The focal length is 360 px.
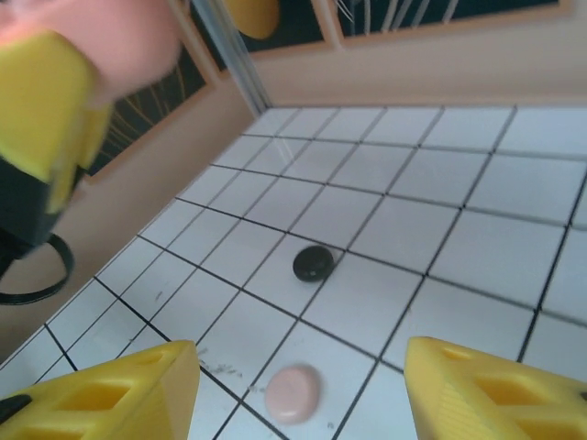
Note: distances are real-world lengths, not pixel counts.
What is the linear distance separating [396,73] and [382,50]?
0.04m

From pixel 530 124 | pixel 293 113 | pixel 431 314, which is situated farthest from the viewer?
pixel 293 113

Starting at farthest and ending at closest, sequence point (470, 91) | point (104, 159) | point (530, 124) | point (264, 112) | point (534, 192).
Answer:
point (264, 112) > point (104, 159) > point (470, 91) > point (530, 124) > point (534, 192)

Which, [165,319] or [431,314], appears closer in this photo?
[431,314]

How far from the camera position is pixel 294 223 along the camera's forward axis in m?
0.51

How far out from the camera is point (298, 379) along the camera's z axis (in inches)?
13.36

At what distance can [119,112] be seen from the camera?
66.4cm

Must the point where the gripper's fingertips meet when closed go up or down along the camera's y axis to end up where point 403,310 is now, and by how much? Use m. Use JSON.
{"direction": "down", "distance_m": 0.050}

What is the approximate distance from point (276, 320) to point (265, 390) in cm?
7.6

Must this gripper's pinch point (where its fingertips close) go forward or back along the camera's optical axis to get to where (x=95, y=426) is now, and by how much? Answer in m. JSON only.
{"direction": "back", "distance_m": 0.037}

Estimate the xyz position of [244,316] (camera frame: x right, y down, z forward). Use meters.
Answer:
(-0.058, 0.110, 0.429)

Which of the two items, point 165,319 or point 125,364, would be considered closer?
point 125,364

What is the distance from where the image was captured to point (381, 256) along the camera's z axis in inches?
16.17

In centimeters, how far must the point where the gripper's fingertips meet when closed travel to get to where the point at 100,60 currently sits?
10.2

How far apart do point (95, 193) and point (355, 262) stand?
19.93 inches

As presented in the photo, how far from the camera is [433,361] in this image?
0.07 meters

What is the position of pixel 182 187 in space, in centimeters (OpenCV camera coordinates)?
(-23.1, -7.6, 75.2)

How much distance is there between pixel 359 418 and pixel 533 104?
1.502 ft

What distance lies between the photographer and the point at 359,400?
0.31 metres

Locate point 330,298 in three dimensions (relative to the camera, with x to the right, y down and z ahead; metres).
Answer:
(0.041, 0.082, 0.397)

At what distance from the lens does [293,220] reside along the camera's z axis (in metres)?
0.52

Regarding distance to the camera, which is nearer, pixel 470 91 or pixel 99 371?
pixel 99 371

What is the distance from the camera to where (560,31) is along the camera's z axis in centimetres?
43.3

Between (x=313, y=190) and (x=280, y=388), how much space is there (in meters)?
0.29

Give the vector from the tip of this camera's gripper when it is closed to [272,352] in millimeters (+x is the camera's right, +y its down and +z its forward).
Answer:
(-23, 101, 286)

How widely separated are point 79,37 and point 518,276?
14.47 inches

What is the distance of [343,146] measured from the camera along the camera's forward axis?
59.7cm
